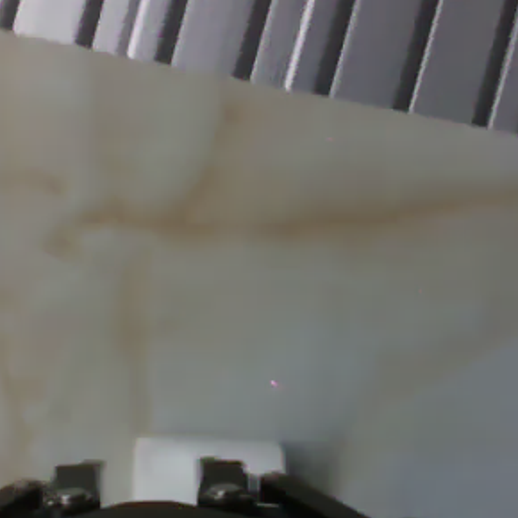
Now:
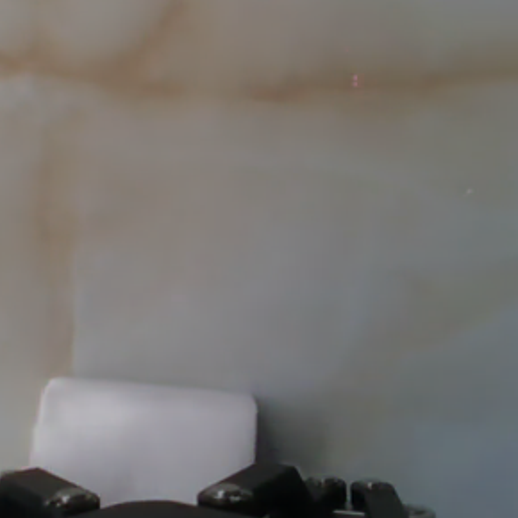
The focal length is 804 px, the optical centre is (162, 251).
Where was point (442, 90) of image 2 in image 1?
[393, 230]
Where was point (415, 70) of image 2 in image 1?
[374, 214]
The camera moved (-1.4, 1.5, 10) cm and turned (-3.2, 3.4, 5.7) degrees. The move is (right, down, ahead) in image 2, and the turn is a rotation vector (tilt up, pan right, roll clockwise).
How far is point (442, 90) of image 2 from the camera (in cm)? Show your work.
Match in image 1: (393, 230)
Lens distortion: small
With the camera's turn undone = (393, 230) rotated by (3.2, -3.4, -5.7) degrees = (338, 165)
Parallax in x = 338 - 442 = -104 px
Pixels from centre = 338 - 162 = 176 px
Depth = (focal length * move right - pixels from centre * move ahead) / parallax = (804 * (-1.4) - 176 * 10) / (-104) = (-1125.6 - 1760) / (-104) = -2885.6 / (-104) = 27.7 cm
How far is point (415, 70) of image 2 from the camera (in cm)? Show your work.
Match in image 1: (374, 214)
Lens distortion: small
With the camera's turn undone = (374, 214) rotated by (3.2, -3.4, -5.7) degrees = (318, 151)
Parallax in x = 318 - 415 = -97 px
Pixels from centre = 318 - 162 = 156 px
Depth = (focal length * move right - pixels from centre * move ahead) / parallax = (804 * (-1.4) - 156 * 10) / (-97) = (-1125.6 - 1560) / (-97) = -2685.6 / (-97) = 27.7 cm
